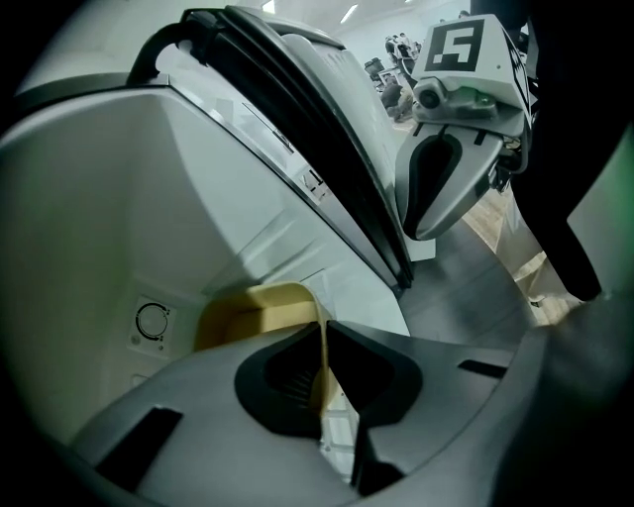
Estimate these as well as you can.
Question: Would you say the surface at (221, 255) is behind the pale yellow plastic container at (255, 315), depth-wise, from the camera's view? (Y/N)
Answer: N

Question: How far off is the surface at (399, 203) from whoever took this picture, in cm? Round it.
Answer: Looks like 12 cm.

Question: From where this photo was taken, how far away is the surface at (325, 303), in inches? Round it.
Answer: About 6 in.

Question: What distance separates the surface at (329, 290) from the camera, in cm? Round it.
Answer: 16 cm from the camera.

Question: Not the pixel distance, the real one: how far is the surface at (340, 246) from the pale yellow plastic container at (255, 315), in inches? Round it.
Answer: It comes to 5 in.

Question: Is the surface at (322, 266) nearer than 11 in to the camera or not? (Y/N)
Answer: Y

